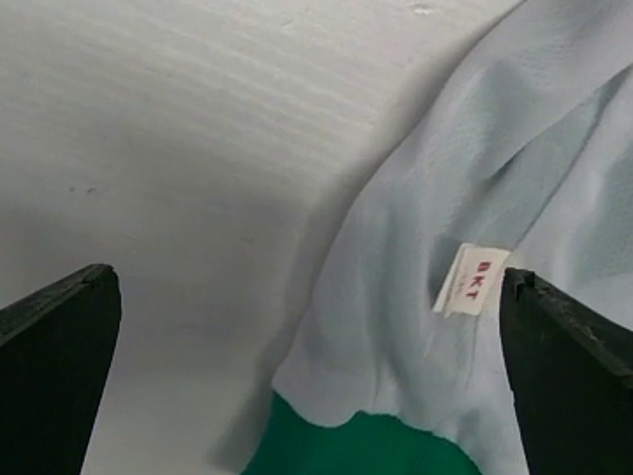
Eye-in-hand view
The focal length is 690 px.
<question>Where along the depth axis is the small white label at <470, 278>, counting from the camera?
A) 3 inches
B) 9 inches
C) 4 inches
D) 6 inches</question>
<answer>B</answer>
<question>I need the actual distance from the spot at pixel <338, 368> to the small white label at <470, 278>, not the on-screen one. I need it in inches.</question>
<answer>2 inches</answer>
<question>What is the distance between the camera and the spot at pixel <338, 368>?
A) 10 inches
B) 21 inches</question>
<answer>A</answer>
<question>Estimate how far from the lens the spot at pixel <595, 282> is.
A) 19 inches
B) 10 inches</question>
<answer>B</answer>
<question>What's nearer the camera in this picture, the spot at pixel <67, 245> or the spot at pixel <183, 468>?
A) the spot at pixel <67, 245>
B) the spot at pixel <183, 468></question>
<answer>A</answer>
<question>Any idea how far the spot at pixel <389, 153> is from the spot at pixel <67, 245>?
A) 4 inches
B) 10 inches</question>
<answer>A</answer>
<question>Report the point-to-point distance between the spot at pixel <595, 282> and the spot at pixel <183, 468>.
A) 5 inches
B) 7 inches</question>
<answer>B</answer>
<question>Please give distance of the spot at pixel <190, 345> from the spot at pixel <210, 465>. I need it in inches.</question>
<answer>2 inches</answer>
